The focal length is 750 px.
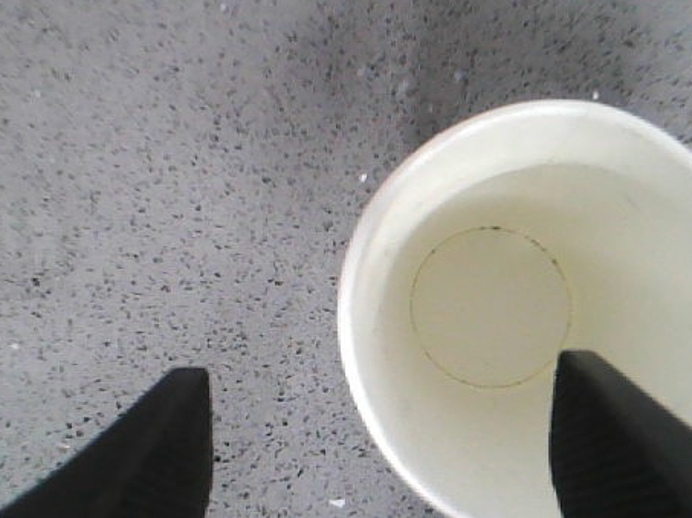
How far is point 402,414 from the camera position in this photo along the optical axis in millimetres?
170

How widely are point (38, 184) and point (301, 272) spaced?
110 mm

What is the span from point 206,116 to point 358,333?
164mm

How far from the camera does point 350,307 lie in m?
0.16

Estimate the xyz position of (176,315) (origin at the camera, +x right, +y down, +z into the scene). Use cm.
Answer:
(-6.5, 2.2, 29.4)

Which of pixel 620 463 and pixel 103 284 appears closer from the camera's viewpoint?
pixel 620 463

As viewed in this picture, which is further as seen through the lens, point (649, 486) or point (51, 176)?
point (51, 176)

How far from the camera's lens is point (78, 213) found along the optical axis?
0.30 m

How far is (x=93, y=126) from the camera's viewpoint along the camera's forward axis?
0.991ft

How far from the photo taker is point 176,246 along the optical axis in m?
0.30

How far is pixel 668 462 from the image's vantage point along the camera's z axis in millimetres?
84

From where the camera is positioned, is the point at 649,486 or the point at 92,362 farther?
the point at 92,362

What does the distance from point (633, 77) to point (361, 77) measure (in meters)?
0.10

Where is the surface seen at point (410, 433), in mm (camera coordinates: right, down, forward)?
(14, 39, 169)

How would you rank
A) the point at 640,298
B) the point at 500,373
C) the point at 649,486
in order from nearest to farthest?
the point at 649,486, the point at 640,298, the point at 500,373

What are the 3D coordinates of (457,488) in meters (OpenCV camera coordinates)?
(0.024, 0.050, 0.166)

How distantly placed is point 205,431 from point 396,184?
0.07m

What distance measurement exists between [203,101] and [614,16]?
0.17 meters

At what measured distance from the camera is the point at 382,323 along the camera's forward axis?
178 mm

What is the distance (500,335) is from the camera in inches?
11.12

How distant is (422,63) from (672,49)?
3.81 inches

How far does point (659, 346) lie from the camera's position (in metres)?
0.19

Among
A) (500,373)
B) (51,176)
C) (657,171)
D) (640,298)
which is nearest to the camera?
(657,171)
